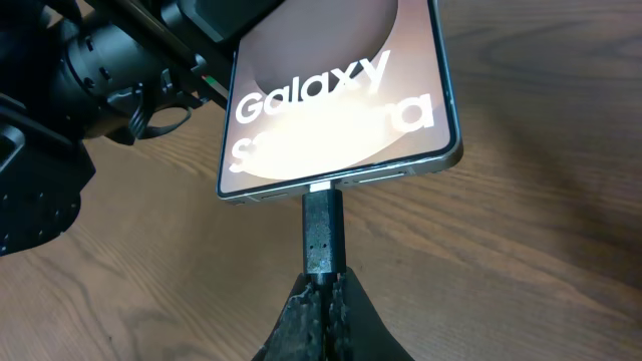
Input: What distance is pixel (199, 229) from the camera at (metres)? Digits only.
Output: 0.458
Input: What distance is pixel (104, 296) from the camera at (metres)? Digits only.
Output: 0.479
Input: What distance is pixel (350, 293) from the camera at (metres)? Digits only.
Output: 0.077
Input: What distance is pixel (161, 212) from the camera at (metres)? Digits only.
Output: 0.517
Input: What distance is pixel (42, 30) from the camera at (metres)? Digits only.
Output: 0.159
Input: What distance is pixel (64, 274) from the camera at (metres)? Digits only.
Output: 0.554
